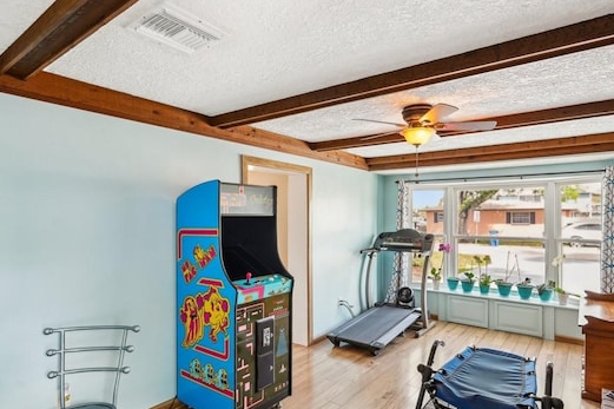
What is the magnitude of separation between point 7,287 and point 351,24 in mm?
2430

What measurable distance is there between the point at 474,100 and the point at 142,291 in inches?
116

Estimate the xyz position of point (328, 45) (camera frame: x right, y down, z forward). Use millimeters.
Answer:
(111, -820, 1884)

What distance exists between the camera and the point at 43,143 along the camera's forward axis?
2308 mm

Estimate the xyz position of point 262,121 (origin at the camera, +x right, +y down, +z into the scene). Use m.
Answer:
(-0.40, -0.73, 3.21)

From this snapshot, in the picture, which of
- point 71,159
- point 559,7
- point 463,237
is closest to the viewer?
point 559,7

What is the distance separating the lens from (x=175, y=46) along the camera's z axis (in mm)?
1870

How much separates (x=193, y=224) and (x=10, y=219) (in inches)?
43.6

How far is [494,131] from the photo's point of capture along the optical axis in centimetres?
355

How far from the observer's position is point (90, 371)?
2393mm

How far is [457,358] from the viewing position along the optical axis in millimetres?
2709

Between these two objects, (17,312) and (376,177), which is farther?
(376,177)

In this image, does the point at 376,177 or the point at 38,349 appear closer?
the point at 38,349

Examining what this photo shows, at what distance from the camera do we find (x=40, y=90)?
7.34 feet

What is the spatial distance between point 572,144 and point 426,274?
2.38m

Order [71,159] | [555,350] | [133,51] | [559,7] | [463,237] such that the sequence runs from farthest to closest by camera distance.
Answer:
[463,237]
[555,350]
[71,159]
[133,51]
[559,7]

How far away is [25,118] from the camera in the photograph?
2243 mm

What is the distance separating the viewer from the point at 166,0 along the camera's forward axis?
1.50m

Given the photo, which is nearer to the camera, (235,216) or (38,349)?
(38,349)

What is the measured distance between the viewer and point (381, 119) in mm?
3274

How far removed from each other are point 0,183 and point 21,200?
0.46ft

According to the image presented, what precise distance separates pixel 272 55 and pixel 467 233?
188 inches

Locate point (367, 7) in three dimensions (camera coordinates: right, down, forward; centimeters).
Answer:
(26, -83, 154)
